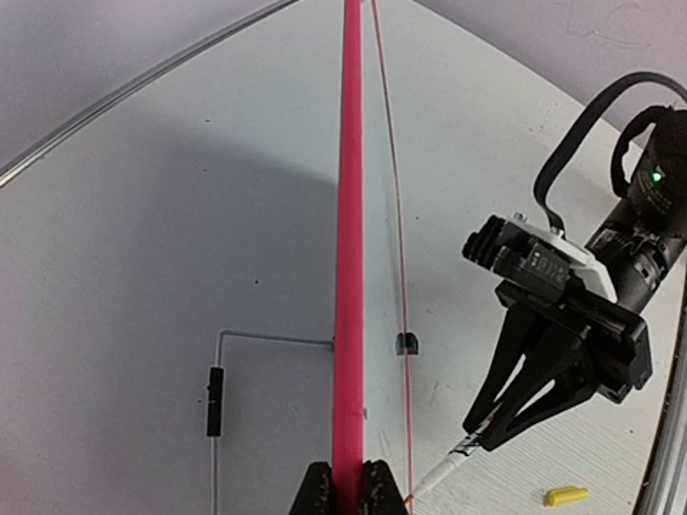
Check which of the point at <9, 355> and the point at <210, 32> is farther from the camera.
point at <210, 32>
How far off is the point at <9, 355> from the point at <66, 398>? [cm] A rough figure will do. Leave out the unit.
7
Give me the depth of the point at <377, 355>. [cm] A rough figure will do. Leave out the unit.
42
